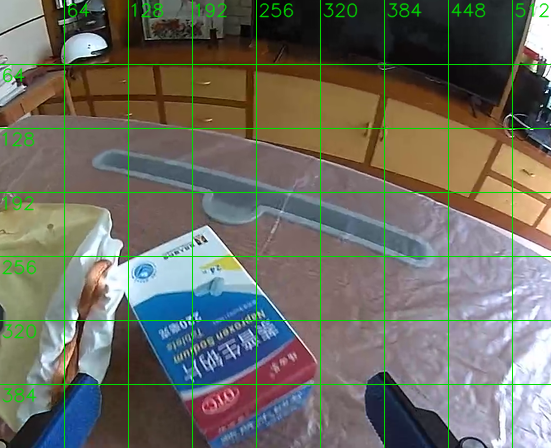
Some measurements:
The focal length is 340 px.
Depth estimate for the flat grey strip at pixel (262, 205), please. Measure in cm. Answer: 22
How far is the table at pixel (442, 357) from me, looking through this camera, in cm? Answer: 15
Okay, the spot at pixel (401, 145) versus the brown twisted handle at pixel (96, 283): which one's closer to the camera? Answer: brown twisted handle at pixel (96, 283)
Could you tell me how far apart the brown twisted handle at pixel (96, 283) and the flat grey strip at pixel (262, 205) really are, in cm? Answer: 13
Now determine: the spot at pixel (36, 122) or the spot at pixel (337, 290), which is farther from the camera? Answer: spot at pixel (36, 122)
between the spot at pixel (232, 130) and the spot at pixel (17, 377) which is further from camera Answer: spot at pixel (232, 130)
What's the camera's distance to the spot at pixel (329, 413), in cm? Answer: 13
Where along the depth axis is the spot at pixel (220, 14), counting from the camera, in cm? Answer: 156
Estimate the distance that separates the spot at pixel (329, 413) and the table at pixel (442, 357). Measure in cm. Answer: 7
